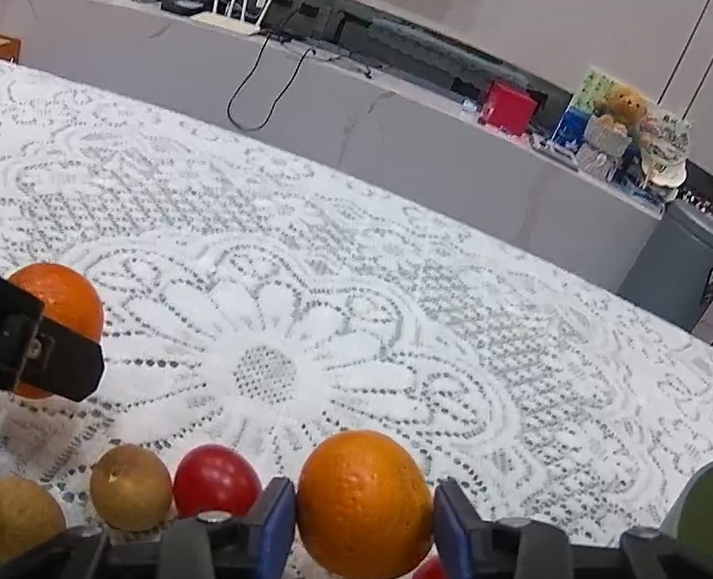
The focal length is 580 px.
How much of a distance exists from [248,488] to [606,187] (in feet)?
5.453

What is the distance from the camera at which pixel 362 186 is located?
19.74 inches

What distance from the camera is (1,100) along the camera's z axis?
16.76 inches

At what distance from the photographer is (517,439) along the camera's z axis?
281mm

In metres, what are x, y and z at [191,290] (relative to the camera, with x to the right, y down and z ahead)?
(-0.082, 0.000, 0.291)

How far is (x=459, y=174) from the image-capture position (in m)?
1.640

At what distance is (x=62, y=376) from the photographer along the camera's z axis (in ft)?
0.454

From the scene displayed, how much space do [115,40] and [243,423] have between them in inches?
69.77

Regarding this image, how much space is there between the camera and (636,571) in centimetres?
7.2

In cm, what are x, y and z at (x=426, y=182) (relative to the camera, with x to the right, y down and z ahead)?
(19.8, -30.6, 166.7)

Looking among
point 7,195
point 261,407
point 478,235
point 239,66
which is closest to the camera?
point 261,407

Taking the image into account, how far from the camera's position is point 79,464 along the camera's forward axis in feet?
0.594

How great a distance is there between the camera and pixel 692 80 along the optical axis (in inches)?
63.36

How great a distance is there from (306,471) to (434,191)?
5.180ft

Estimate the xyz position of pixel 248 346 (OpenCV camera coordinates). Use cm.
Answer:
(-4.9, 2.6, 26.7)

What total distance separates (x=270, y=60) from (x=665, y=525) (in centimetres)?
165.7

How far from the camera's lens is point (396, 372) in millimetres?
293

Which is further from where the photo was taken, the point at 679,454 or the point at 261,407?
the point at 679,454

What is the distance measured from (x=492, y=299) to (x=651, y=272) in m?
1.289

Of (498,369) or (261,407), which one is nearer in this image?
(261,407)

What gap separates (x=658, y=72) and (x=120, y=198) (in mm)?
1805

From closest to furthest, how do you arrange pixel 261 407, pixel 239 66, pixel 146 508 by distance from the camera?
pixel 146 508 < pixel 261 407 < pixel 239 66

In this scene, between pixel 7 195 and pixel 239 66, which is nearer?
pixel 7 195
